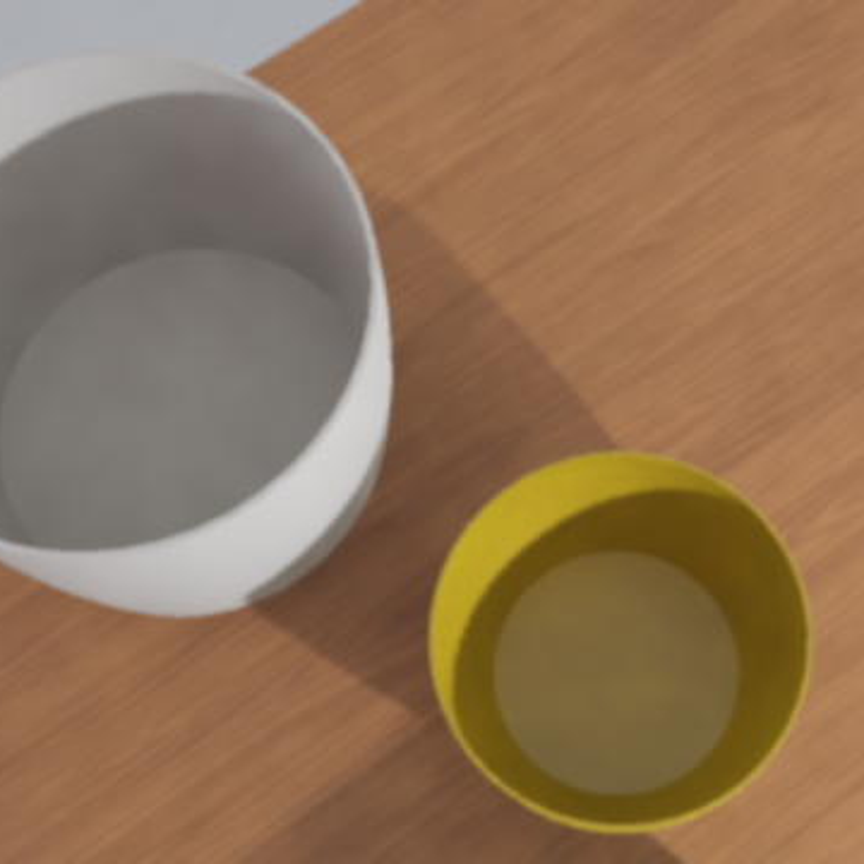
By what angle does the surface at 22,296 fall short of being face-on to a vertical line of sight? 82°.
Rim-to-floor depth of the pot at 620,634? 7.3 centimeters.
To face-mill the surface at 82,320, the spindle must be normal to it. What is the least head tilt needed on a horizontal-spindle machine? 90°.
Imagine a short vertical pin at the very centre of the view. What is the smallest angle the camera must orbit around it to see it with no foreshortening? 71°.
